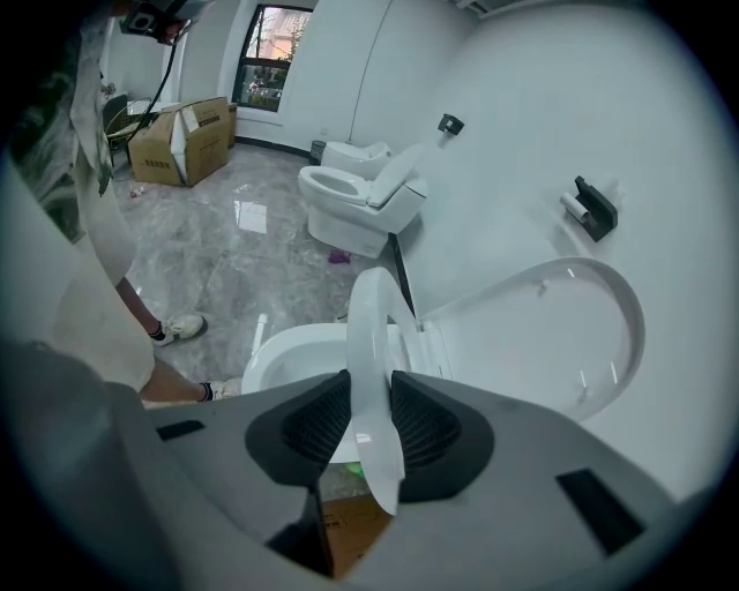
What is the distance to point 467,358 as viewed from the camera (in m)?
0.455

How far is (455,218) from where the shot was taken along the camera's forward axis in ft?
3.060

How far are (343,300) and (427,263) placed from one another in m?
0.594

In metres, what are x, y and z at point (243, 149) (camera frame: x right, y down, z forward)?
(-1.607, -1.746, 1.552)

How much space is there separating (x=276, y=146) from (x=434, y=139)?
199.1cm

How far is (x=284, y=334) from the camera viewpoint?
1.372 feet

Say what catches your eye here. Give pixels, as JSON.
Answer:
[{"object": "toilet seat", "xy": [373, 345]}]

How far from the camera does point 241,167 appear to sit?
135.0 centimetres

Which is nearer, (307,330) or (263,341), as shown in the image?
(307,330)

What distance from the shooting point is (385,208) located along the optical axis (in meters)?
0.984

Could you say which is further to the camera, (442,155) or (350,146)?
(350,146)

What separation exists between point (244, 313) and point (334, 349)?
0.602 metres

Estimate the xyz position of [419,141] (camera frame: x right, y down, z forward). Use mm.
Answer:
(491, -1481, 1427)

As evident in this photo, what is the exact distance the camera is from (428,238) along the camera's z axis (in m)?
1.139

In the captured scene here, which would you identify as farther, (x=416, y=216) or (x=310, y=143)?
(x=310, y=143)

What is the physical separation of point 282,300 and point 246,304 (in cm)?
19.0

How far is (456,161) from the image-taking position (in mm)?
950

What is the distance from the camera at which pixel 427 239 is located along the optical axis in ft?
3.775
